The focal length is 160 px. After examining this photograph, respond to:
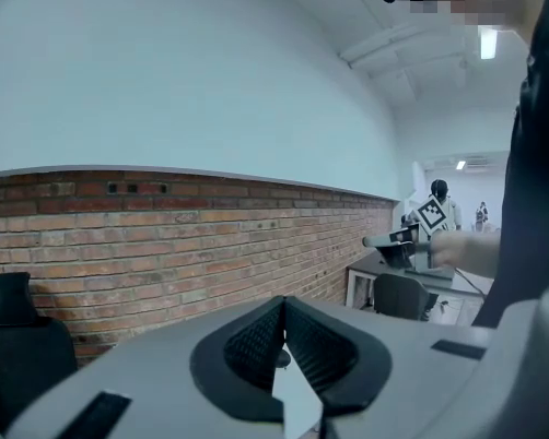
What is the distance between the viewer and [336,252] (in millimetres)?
1334

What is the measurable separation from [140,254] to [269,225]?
62.4 centimetres

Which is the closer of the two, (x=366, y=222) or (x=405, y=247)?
(x=405, y=247)

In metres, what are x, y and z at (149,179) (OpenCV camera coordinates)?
(-0.485, -0.153, 0.543)

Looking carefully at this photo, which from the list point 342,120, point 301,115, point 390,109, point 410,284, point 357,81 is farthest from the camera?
point 390,109

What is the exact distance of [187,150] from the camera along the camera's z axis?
502 mm

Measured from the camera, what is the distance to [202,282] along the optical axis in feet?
2.248

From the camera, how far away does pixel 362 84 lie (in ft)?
4.700

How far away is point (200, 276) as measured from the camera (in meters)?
0.680

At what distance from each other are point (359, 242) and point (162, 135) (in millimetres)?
1797

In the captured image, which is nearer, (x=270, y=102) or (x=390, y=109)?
(x=270, y=102)

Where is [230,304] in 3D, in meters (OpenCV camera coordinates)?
(-0.223, 0.426, 0.764)

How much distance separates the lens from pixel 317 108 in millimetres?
917

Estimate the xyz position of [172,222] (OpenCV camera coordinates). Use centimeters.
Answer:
(-41.3, 1.2, 60.7)

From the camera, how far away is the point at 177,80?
1.451 feet

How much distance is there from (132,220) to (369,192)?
1700 millimetres

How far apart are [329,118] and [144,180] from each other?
3.733 ft

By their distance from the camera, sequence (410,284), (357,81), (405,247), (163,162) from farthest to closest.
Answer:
(357,81) > (410,284) > (163,162) > (405,247)

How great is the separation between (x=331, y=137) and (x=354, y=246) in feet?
3.518

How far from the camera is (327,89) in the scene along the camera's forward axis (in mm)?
992

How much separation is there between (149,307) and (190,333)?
2.430ft

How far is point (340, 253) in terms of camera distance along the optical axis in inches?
54.35

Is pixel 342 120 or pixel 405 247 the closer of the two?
pixel 405 247
